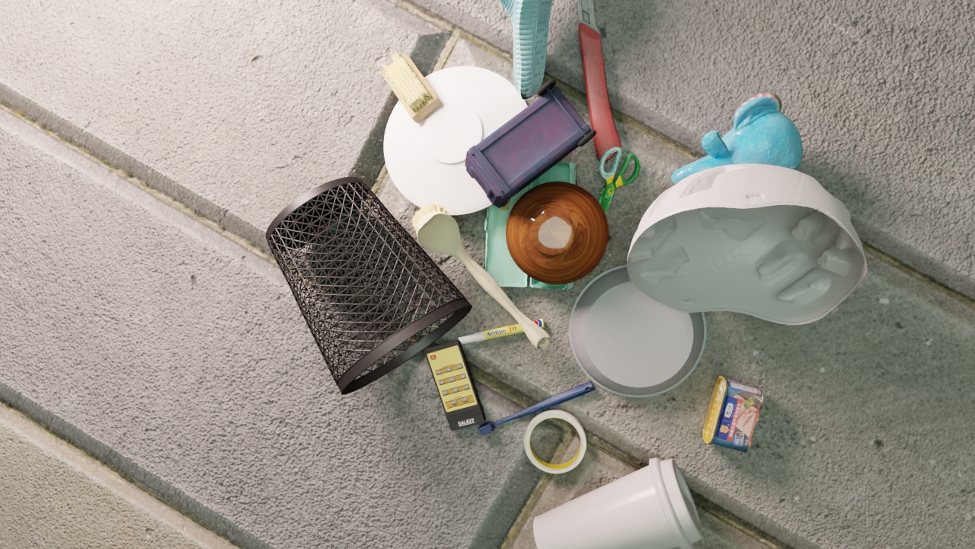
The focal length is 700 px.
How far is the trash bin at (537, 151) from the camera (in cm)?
95.5
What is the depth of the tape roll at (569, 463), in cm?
106.1
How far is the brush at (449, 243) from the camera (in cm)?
101.0
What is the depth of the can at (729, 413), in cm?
101.2
